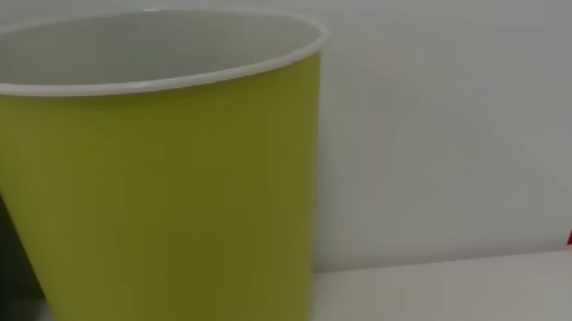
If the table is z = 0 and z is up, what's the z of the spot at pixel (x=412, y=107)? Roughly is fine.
15 centimeters
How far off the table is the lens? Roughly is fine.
30 centimeters
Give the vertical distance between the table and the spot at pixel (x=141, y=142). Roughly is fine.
20 centimeters
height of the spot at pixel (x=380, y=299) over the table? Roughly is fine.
0 centimeters
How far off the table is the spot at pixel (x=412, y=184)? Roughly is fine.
8 centimeters
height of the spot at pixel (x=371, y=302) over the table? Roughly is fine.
0 centimeters
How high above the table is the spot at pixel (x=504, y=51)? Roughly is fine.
19 centimeters
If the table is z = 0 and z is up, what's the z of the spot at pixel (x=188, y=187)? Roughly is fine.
18 centimeters
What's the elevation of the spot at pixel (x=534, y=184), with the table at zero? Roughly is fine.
7 centimeters
